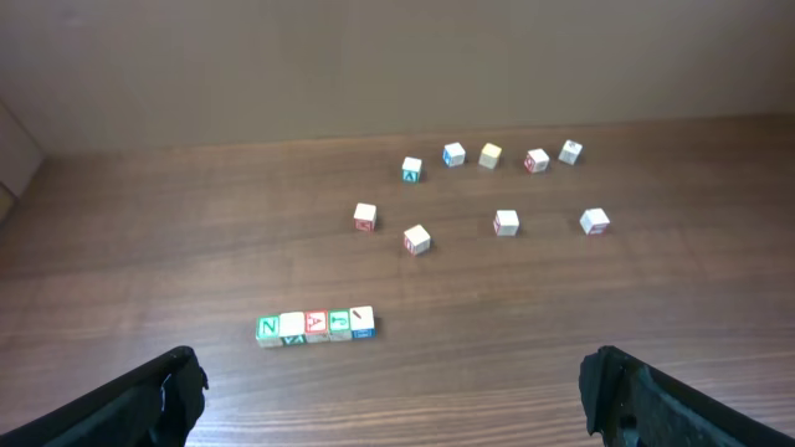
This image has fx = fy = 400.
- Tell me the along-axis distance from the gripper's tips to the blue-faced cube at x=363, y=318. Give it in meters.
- 0.349 m.
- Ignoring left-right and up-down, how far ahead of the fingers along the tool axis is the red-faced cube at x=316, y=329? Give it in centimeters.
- 33.3 cm.
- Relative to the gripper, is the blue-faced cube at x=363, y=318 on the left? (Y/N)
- Y.
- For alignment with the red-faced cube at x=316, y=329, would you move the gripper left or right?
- Left.
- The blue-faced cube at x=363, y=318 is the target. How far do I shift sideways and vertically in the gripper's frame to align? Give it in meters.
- Left: 0.046 m and down: 0.269 m.
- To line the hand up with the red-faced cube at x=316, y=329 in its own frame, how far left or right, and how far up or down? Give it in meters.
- Left: 0.105 m and down: 0.275 m.
